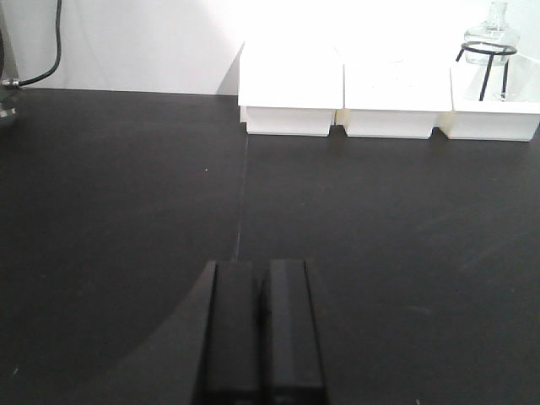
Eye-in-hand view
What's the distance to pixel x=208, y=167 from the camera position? 54.2 cm
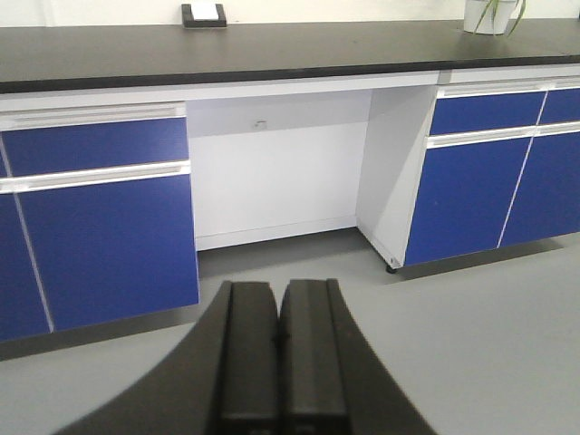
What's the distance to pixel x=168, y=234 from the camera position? 118.7 cm
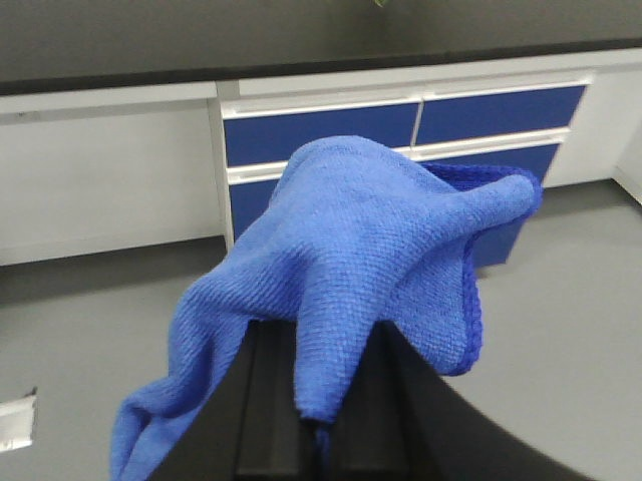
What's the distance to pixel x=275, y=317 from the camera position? 10.8 cm
